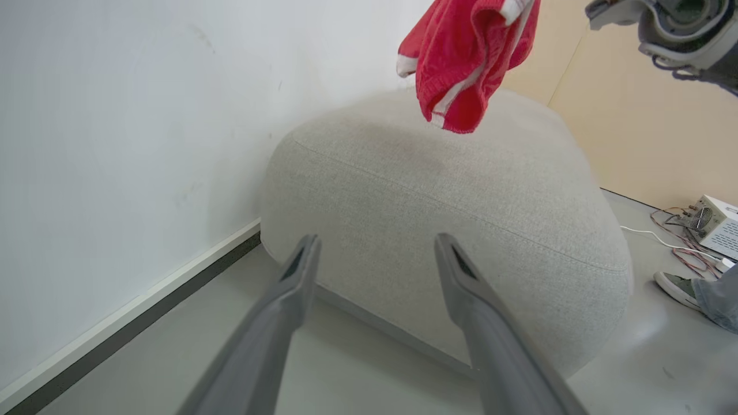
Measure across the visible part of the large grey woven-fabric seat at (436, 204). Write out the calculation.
Real size ≈ 50.6 cm
Opposite edges: (294, 130), (626, 304)
Size in pixels = √((626 - 294)² + (304 - 130)²) = 375 px
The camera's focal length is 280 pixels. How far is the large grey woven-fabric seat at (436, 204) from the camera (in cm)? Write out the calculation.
Distance = focal length · real size / size in pixels = 280 · 50.6 / 375 = 37.8 cm
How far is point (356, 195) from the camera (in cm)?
38.7
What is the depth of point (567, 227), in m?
0.345
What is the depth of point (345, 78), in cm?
73.6
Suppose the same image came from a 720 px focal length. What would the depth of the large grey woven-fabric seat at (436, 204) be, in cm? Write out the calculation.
Distance = focal length · real size / size in pixels = 720 · 50.6 / 375 = 97.2 cm
